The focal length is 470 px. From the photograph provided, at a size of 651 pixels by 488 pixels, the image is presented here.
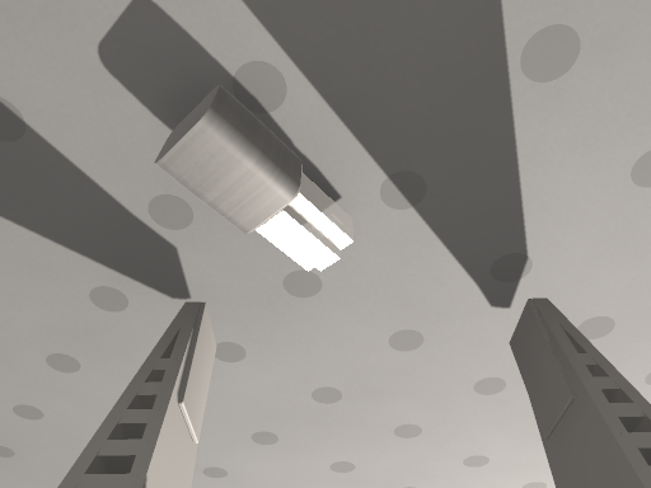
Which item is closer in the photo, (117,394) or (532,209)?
(532,209)

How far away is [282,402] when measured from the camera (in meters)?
0.139

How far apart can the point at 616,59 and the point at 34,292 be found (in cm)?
12.5

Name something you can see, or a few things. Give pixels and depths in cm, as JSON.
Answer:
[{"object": "plug", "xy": [254, 181], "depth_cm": 7.4}]

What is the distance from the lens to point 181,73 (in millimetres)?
76

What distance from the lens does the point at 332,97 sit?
0.078 metres

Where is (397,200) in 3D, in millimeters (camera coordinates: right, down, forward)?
(14, -8, 92)

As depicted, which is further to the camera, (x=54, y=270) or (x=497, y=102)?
(x=54, y=270)

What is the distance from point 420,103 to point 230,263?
5.2cm

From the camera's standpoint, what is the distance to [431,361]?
12.5 centimetres

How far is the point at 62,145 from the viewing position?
0.085m

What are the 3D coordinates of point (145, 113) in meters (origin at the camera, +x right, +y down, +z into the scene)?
(-0.031, -0.022, 0.081)

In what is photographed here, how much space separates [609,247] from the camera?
9.9cm

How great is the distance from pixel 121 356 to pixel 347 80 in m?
0.094

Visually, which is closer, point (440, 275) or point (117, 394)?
point (440, 275)

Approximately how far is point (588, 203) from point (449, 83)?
0.127 feet

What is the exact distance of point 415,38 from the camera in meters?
0.072

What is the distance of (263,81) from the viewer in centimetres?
7.7
